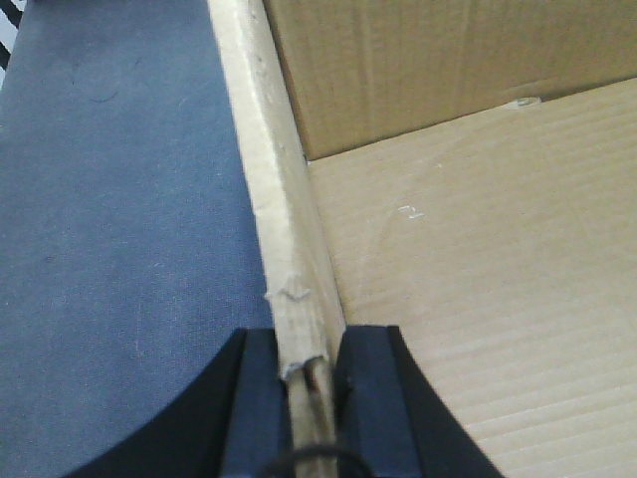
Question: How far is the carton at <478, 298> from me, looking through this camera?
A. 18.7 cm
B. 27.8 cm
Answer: B. 27.8 cm

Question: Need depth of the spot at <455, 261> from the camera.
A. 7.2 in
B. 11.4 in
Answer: B. 11.4 in

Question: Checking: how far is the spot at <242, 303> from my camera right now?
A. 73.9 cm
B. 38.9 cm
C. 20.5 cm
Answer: B. 38.9 cm

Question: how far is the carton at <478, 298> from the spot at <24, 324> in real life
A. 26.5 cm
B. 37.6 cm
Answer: B. 37.6 cm

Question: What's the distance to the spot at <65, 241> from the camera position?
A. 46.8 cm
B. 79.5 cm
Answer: A. 46.8 cm

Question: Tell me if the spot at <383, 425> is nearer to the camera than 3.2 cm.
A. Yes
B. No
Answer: B. No

